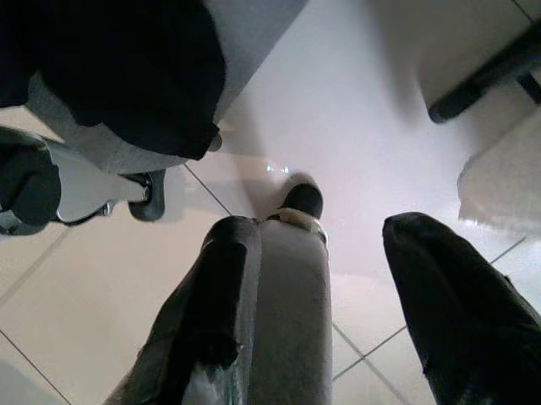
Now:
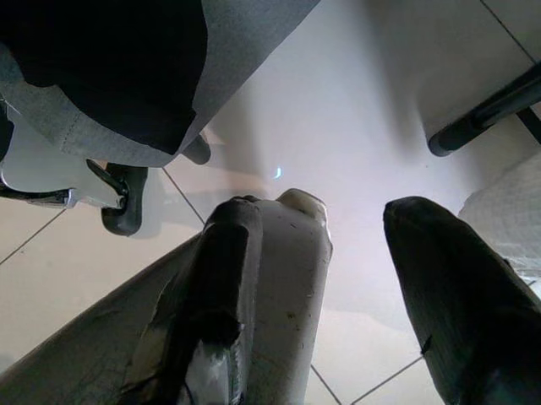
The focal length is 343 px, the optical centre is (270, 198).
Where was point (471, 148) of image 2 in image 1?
[470, 115]
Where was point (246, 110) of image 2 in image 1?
[250, 96]
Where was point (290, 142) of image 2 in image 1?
[295, 122]
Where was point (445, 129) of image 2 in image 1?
[444, 97]
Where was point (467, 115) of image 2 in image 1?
[465, 81]
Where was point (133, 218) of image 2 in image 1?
[157, 206]
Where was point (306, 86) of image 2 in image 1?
[306, 66]
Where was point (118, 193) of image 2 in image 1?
[143, 186]
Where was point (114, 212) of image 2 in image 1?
[140, 203]
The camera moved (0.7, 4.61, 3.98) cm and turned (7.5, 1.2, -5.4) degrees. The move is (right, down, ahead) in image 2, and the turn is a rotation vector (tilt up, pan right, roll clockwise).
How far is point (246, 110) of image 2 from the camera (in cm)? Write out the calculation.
Match in image 1: (250, 96)
Lens distortion: small
Corrected for the turn = (250, 96) rotated by (-7.5, -1.2, 5.4) degrees = (251, 141)
Parallax in y = 141 - 110 = 31 px
Pixels from centre = 141 - 198 = -57 px
Depth = (focal length * move down - pixels from centre * move ahead) / parallax = (343 * 4.61 - (-57) * 3.98) / 31 = (1581.23 - (-226.86)) / 31 = 1808.09 / 31 = 58.3 cm
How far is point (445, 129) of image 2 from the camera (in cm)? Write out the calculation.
Match in image 1: (444, 97)
Lens distortion: small
Corrected for the turn = (444, 97) rotated by (-7.5, -1.2, 5.4) degrees = (437, 161)
Parallax in y = 161 - 129 = 32 px
Pixels from centre = 161 - 198 = -37 px
Depth = (focal length * move down - pixels from centre * move ahead) / parallax = (343 * 4.61 - (-37) * 3.98) / 32 = (1581.23 - (-147.26)) / 32 = 1728.49 / 32 = 54.0 cm
